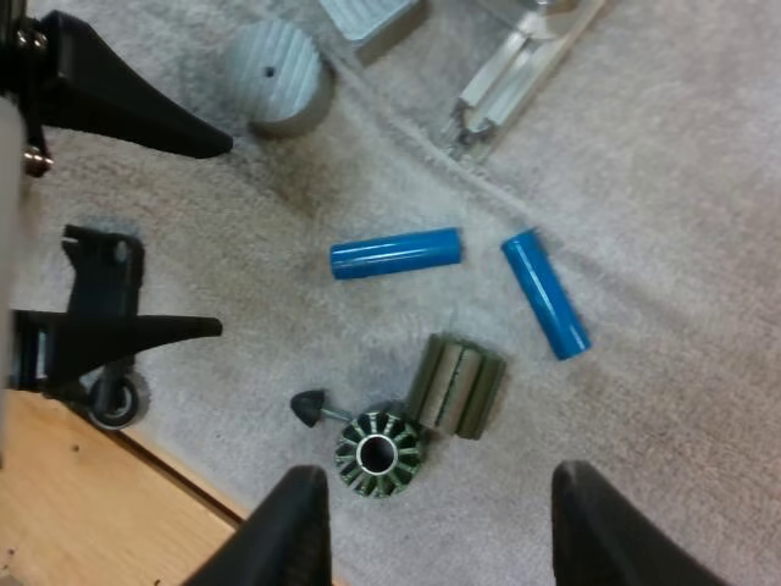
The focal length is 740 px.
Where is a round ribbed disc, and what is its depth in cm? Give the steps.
Position in the image: (281, 88)
Edges: (234, 99), (321, 57)
Apparent span = sqrt((321 - 234)^2 + (99 - 57)^2) = 97 px
Actual span: about 4.7 cm
Distance = focal length * actual span / apparent span = 740 * 4.7 / 97 = 35.9 cm
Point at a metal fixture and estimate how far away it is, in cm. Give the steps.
Position in the image: (381, 444)
Edges: (348, 485), (410, 422)
Apparent span = sqrt((410 - 348)^2 + (485 - 422)^2) = 88 px
Actual span: about 4.1 cm
Distance = focal length * actual span / apparent span = 740 * 4.1 / 88 = 34.5 cm
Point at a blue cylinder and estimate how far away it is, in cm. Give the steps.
Position in the image: (525, 250)
Edges: (516, 236), (576, 354)
Apparent span = sqrt((576 - 516)^2 + (354 - 236)^2) = 132 px
Actual span: about 6.3 cm
Distance = focal length * actual span / apparent span = 740 * 6.3 / 132 = 35.3 cm
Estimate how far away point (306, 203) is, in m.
0.39
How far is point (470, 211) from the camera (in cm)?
37.6
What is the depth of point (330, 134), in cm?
38.6
